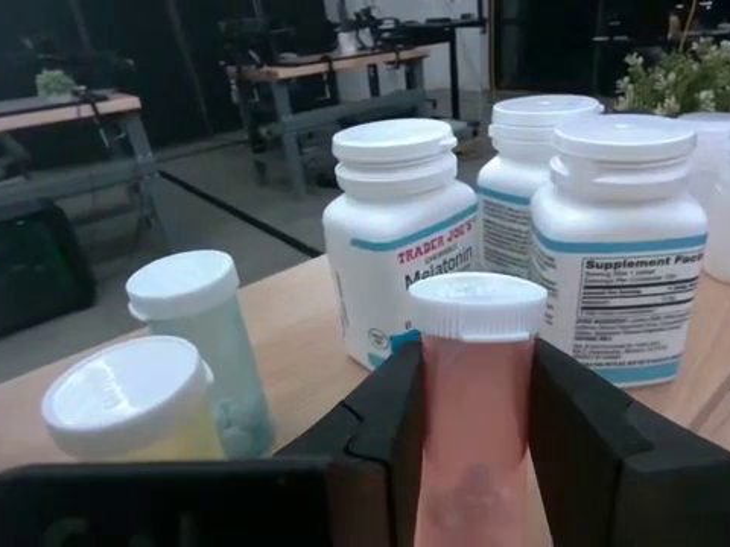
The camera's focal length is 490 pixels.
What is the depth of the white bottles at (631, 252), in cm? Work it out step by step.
Physical span ≈ 4.9 cm
Edge pixels: (531, 252), (703, 252)
Span in the image = 703 − 531 = 172 px
Distance from the camera = focal length × physical span ÷ span in the image = 490 × 4.9 ÷ 172 = 14.0 cm
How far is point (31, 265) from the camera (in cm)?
233.0
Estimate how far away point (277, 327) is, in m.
0.210
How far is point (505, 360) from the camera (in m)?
0.091
